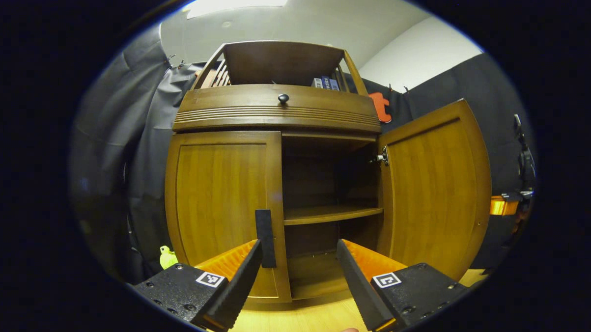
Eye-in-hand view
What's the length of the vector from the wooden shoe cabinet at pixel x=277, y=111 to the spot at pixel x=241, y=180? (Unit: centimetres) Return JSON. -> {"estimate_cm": 19}
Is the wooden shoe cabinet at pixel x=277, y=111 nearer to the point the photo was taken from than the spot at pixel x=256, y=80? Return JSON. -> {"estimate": true}
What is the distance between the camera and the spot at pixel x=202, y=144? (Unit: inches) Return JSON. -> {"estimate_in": 12}
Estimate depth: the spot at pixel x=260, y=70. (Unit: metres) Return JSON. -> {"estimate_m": 0.68}
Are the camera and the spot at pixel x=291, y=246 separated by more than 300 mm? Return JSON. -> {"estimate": true}
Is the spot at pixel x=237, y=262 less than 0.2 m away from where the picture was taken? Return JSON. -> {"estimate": true}
